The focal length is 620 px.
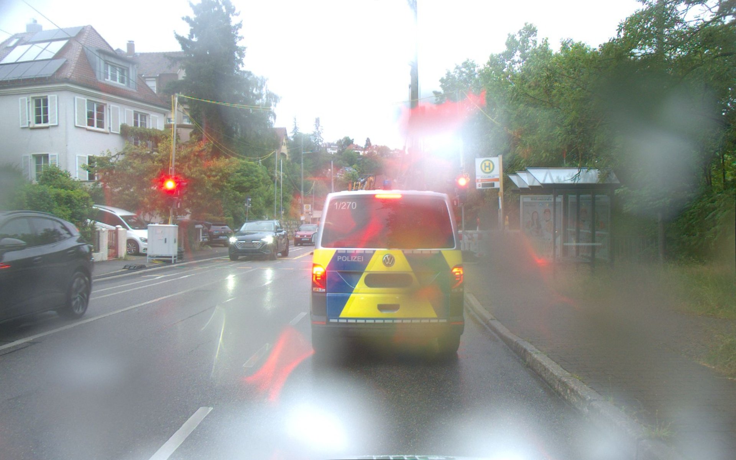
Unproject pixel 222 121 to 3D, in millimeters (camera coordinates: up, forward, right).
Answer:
(7467, 46216, -11325)

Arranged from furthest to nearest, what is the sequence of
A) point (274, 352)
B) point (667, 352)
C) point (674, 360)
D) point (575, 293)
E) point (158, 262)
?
point (158, 262)
point (575, 293)
point (274, 352)
point (667, 352)
point (674, 360)

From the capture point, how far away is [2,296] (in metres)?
7.60

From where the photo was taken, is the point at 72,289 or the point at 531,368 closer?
the point at 531,368

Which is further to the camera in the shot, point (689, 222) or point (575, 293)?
point (689, 222)

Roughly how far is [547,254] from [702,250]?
4.47 m

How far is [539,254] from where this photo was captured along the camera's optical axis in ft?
62.6

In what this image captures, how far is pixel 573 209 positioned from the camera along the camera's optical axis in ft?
62.2

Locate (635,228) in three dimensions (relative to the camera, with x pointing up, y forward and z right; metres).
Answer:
(-0.07, 21.91, 9.26)

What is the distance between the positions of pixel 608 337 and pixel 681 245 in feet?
43.3

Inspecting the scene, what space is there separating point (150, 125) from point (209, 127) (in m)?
11.2

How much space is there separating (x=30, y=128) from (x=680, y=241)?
32.7m

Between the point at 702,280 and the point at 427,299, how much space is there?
7.77 m

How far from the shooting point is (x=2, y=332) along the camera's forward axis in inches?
304

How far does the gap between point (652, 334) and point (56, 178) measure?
1156 inches

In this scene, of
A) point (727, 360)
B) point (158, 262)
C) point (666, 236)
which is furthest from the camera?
point (158, 262)

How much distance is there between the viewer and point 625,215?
2237 centimetres

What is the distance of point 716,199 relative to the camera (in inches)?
746

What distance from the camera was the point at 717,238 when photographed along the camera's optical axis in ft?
53.2

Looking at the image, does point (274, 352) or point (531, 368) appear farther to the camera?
point (274, 352)

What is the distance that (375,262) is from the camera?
6.98 meters

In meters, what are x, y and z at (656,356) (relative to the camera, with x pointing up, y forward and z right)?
(-1.35, 6.71, 3.07)

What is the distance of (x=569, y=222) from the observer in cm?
1901
